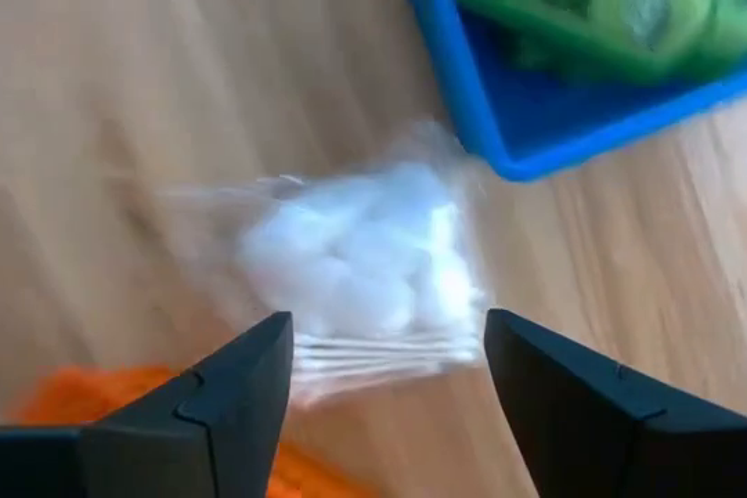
The blue basket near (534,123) lies to the gripper's right.
